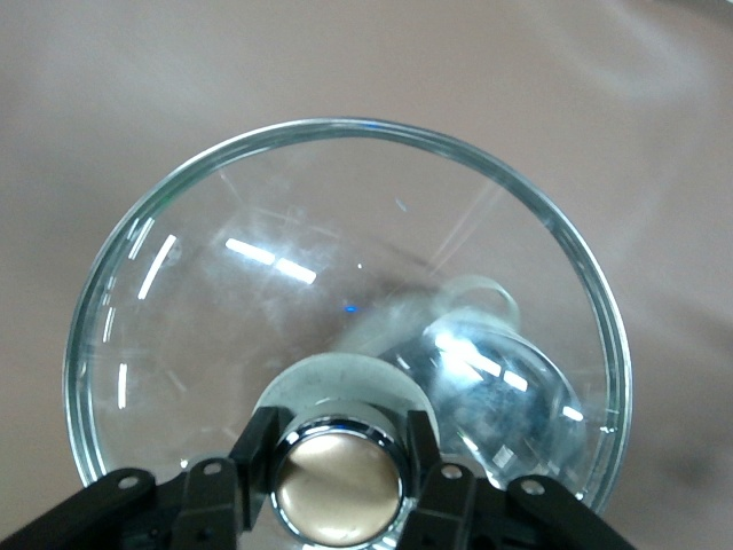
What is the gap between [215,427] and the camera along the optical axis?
0.762 ft

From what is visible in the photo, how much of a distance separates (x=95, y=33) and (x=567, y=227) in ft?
1.655

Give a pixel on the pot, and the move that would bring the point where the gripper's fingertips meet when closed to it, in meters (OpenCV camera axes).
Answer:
[504,395], offset (0.079, -0.003, 0.064)

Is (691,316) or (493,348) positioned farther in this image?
(691,316)

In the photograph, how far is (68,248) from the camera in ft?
1.562

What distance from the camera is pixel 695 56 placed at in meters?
0.467

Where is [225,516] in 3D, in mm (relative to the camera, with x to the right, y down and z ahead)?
(-30, 48, 90)

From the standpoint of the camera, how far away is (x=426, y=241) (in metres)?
0.427

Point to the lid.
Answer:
(288, 276)

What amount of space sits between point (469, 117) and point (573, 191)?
0.141m

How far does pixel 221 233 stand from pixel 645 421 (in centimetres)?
54.1

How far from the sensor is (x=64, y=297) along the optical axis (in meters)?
0.483

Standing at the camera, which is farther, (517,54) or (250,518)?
(517,54)

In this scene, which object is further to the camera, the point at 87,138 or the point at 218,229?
the point at 87,138

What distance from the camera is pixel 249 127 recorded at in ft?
1.529

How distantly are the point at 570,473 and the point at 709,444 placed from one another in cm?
47.2

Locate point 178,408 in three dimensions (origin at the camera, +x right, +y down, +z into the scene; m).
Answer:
(-0.096, 0.064, 0.220)

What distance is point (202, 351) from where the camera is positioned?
0.757 ft

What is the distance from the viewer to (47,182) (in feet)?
1.529
